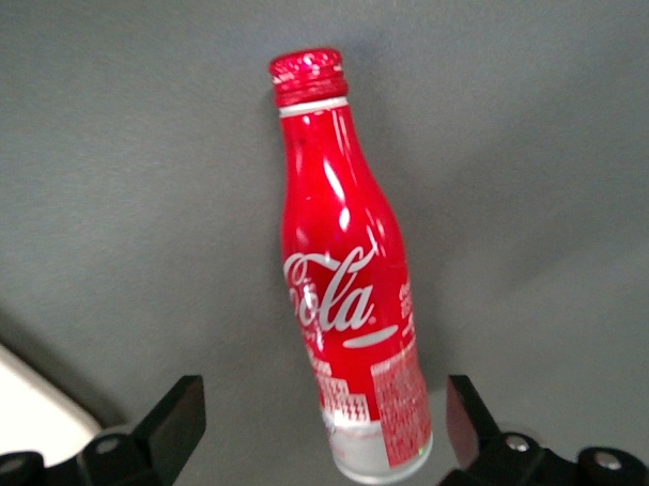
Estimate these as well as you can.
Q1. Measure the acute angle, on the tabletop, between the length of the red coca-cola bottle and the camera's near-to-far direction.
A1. around 7 degrees

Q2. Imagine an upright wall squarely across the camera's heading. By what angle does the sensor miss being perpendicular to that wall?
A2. around 17 degrees

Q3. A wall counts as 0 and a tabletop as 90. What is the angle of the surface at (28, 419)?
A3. around 85 degrees

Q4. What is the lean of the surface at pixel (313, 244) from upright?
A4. around 65 degrees

